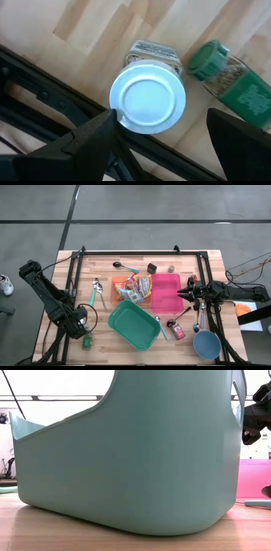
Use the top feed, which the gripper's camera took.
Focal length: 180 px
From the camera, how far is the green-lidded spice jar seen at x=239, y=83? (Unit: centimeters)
Close to 17.2 centimeters.
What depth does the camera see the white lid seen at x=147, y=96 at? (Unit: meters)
About 0.104 meters from the camera.
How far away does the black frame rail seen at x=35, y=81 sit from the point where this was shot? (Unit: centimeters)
Its depth is about 19.0 centimeters.
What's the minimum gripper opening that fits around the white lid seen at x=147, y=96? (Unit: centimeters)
It measures about 4.5 centimeters.
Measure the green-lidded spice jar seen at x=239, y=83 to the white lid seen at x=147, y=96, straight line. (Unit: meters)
Somewhere around 0.113 meters.
